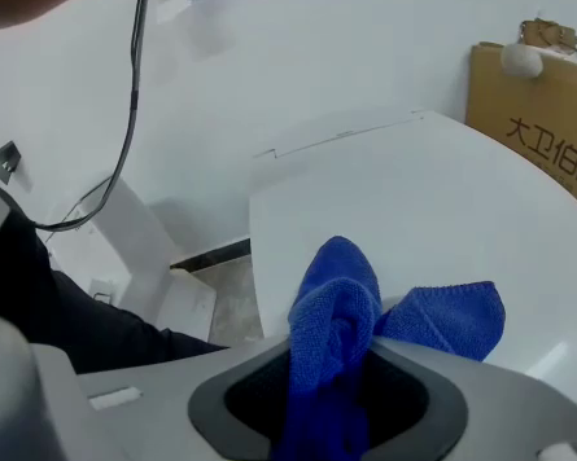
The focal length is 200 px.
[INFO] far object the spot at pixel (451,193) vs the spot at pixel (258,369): spot at pixel (451,193)
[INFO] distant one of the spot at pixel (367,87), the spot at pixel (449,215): spot at pixel (367,87)
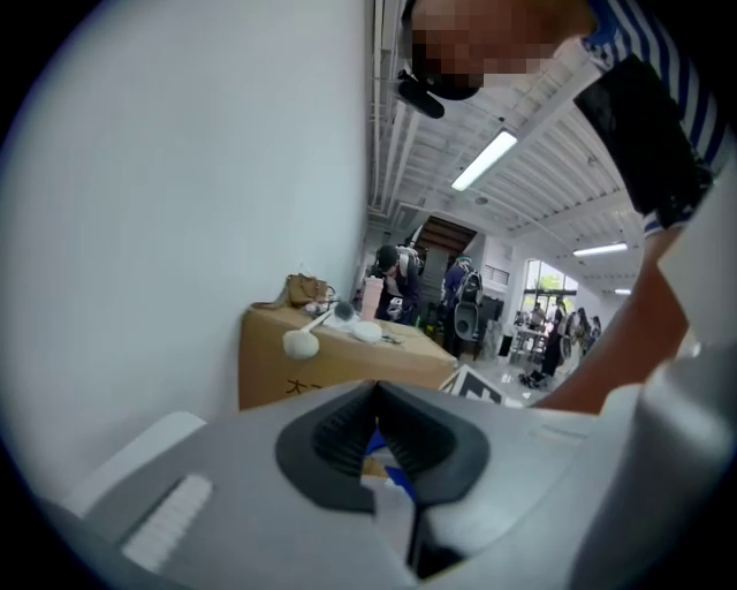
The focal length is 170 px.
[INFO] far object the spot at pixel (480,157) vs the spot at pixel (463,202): spot at pixel (463,202)
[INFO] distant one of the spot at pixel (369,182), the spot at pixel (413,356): spot at pixel (369,182)
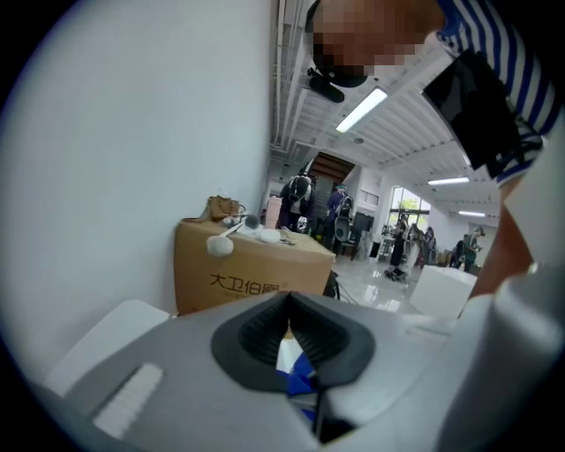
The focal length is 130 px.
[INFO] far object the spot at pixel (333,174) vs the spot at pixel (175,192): spot at pixel (333,174)
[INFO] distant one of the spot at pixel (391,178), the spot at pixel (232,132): spot at pixel (391,178)
